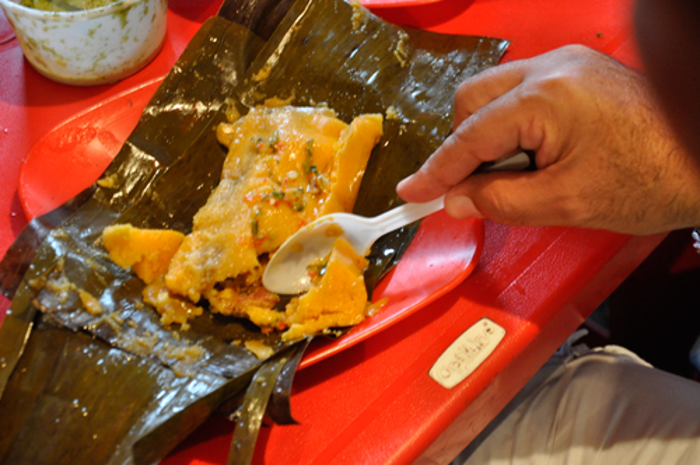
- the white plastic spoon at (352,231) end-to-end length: 139 mm
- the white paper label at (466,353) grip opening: 15 mm
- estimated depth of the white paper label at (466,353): 281 mm
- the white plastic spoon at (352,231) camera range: 310 mm
